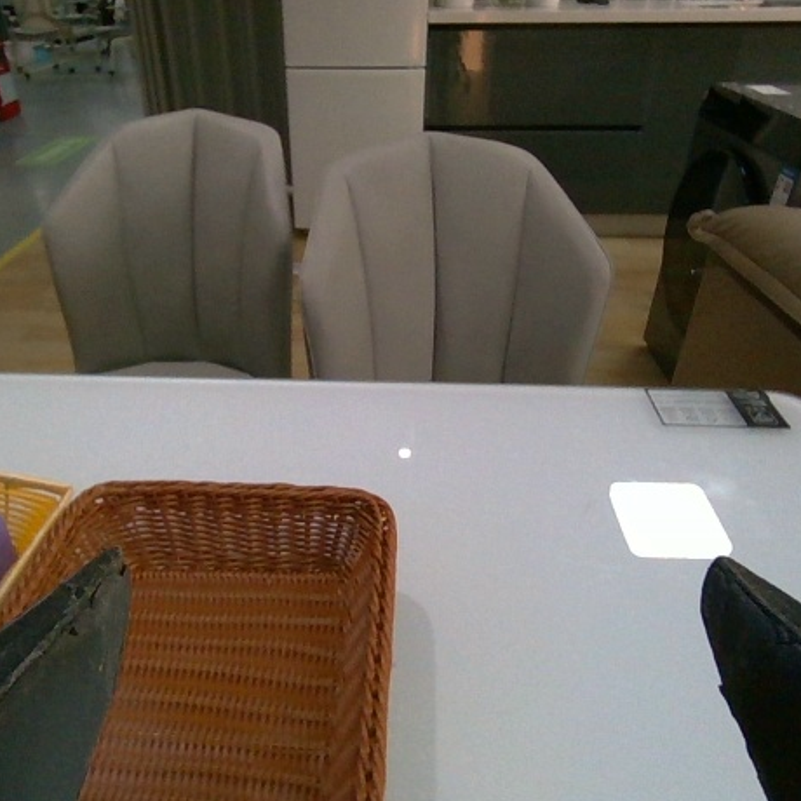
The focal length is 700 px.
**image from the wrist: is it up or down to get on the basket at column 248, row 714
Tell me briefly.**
The answer is down.

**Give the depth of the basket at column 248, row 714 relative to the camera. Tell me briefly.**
Estimated at 44.3 cm.

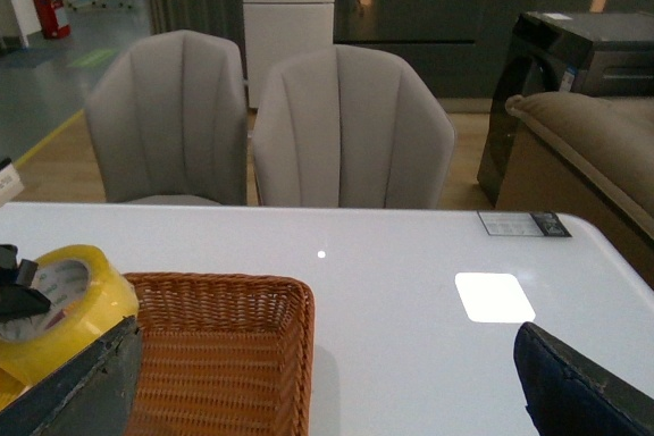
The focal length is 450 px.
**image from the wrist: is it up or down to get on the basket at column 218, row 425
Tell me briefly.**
The answer is down.

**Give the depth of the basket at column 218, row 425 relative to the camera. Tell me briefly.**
Estimated at 44.2 cm.

